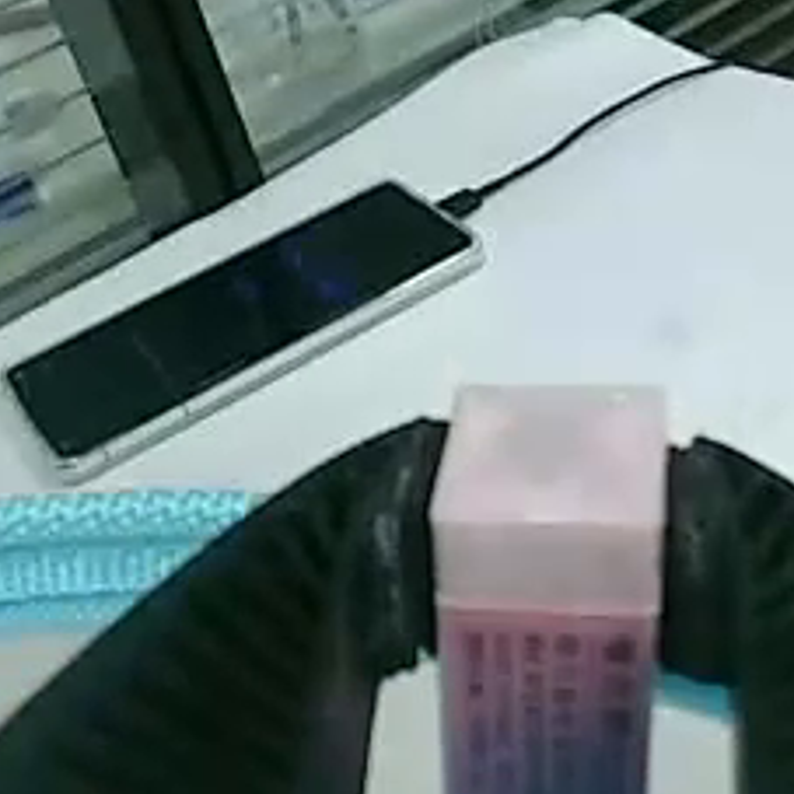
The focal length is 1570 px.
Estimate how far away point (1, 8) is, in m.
0.676
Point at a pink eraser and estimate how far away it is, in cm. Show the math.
Pixel: (554, 470)
Edge pixels: (438, 629), (655, 629)
Apparent span = 655 − 438 = 217 px
True span ≈ 1.7 cm
Distance = focal length × true span ÷ apparent span = 1570 × 1.7 ÷ 217 = 12.3 cm
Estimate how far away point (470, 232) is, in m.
0.583
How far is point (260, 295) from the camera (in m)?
0.580
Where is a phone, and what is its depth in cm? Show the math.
Pixel: (281, 302)
Edge pixels: (35, 428), (452, 220)
Apparent span = √((452 − 35)² + (428 − 220)²) = 466 px
True span ≈ 16.3 cm
Distance = focal length × true span ÷ apparent span = 1570 × 16.3 ÷ 466 = 54.9 cm
